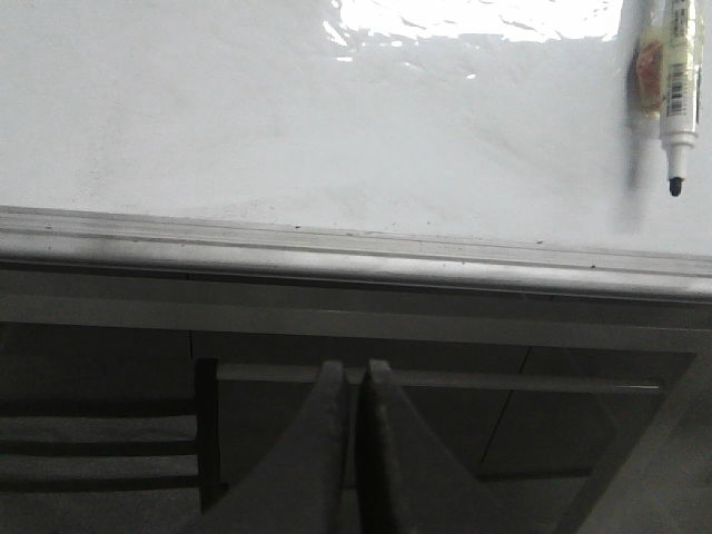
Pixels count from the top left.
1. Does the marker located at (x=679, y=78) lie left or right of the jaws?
The marker located at (x=679, y=78)? right.
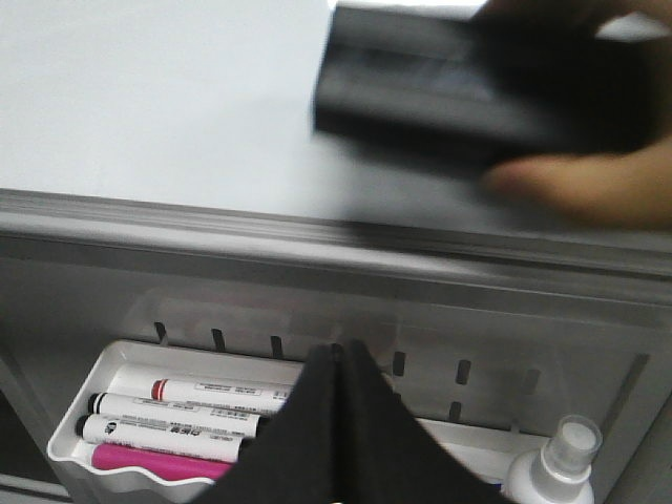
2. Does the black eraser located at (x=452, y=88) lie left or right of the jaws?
The black eraser located at (x=452, y=88)? right.
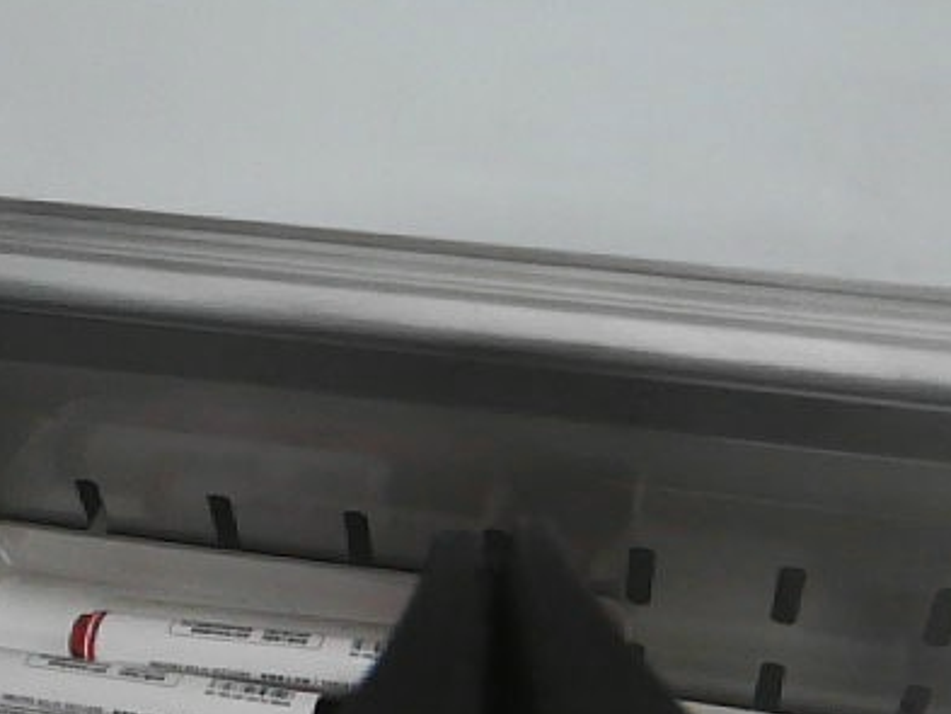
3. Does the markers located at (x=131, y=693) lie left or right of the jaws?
The markers located at (x=131, y=693)? left.
